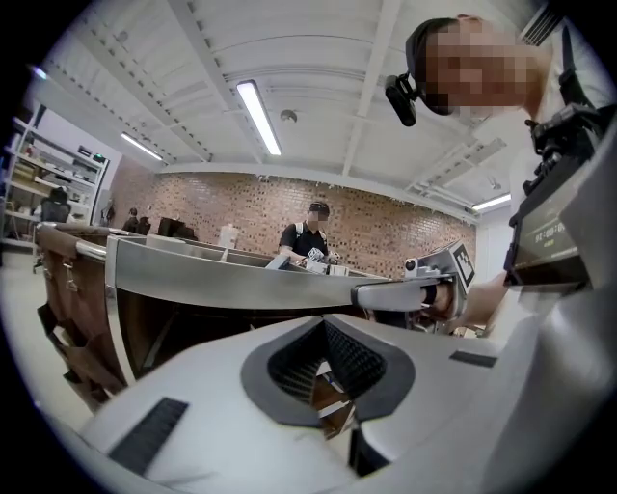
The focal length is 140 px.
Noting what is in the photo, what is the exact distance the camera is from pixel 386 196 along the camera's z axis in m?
2.747

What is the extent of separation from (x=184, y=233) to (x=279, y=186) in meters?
1.999

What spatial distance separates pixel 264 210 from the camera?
260.8 cm

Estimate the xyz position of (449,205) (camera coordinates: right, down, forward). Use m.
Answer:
(3.157, -0.939, 2.670)

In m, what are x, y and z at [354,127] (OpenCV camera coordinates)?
(0.490, -1.521, 1.563)

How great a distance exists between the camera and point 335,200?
8.921 ft

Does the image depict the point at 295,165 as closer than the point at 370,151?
No

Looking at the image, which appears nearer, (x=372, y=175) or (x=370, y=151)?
(x=370, y=151)

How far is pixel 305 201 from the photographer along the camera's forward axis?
8.809ft

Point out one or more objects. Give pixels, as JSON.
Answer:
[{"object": "person", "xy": [311, 235]}]

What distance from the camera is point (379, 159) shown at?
86.70 inches

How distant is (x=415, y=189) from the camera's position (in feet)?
8.622

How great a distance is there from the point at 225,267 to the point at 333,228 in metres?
2.532

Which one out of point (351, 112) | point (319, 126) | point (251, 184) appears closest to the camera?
point (351, 112)

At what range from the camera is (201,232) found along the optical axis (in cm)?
243.3

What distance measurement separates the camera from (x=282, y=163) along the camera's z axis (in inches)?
104.67

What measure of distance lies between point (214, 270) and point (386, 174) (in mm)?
3138

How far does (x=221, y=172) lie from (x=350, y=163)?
8.585 ft
